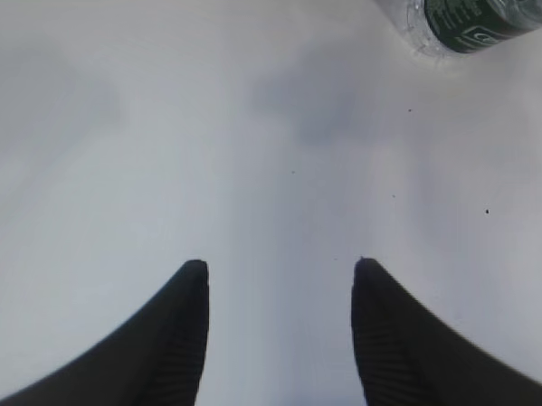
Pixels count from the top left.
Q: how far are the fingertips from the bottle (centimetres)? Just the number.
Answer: 21
